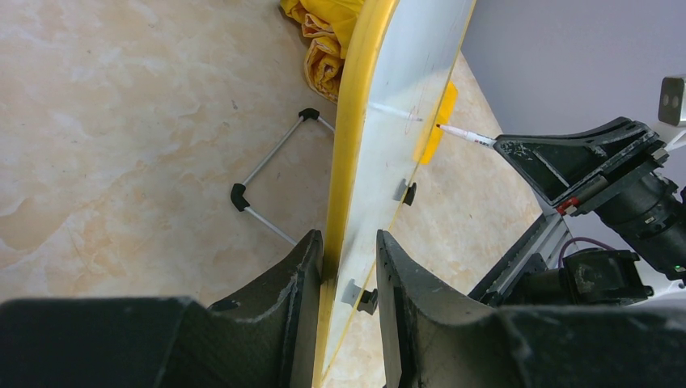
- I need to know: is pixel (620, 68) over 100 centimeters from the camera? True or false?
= False
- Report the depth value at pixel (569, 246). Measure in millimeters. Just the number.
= 740
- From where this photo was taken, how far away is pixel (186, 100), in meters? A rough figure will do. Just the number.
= 0.31
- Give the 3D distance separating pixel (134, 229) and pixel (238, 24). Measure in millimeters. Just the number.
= 252
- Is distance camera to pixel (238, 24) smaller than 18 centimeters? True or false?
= False
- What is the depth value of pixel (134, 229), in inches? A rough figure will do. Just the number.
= 10
